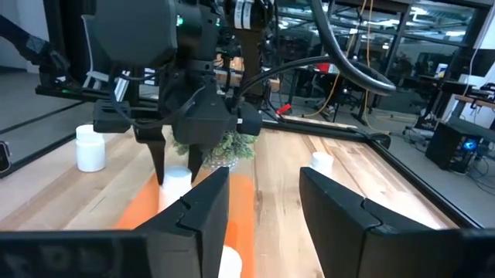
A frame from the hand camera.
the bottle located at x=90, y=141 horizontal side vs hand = left
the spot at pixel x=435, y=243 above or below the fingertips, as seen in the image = below
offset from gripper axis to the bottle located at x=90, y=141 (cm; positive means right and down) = (-25.6, 8.8)
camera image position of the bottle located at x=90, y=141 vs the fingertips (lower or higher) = higher
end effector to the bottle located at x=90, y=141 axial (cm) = 27.1
